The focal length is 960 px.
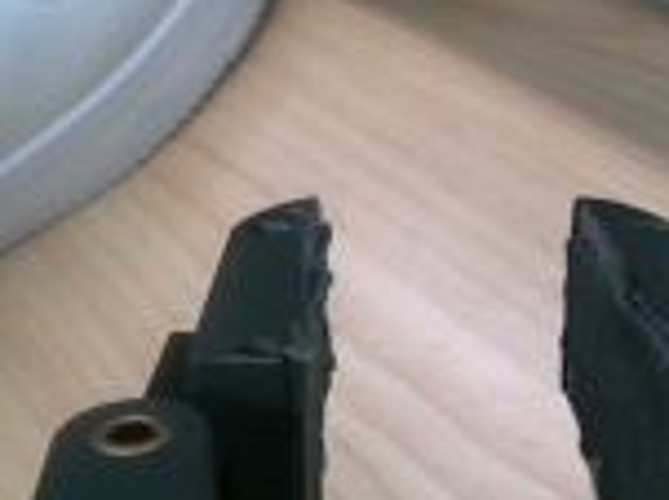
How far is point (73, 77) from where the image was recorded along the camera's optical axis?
9.72 inches

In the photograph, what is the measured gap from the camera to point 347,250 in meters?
0.239

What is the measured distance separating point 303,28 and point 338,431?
0.422 feet

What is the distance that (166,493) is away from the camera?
0.219 ft

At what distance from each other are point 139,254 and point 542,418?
11.6cm

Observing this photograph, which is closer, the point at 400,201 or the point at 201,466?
the point at 201,466

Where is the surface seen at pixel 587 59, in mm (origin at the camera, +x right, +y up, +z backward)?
(66, 50, -249)

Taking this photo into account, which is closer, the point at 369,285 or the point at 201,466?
the point at 201,466

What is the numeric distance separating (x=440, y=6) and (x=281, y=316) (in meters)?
0.209

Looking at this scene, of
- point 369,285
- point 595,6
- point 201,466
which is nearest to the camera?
point 201,466

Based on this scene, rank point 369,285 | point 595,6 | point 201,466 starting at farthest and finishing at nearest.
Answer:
point 595,6, point 369,285, point 201,466

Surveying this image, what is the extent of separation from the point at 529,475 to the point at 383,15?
5.68 inches

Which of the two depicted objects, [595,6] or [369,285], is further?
[595,6]

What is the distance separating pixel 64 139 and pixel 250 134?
50mm

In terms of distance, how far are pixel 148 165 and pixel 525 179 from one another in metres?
0.107

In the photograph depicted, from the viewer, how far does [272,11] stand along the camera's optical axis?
294 mm

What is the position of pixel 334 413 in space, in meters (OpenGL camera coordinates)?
(0.000, -0.037, -0.217)

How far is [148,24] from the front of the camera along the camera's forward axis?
0.840ft

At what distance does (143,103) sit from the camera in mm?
263

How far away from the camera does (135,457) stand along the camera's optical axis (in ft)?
0.231

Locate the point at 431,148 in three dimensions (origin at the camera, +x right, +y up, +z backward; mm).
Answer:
(25, 26, -248)

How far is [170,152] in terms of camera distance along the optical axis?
0.275 metres

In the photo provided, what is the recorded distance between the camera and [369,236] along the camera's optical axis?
23.9 cm
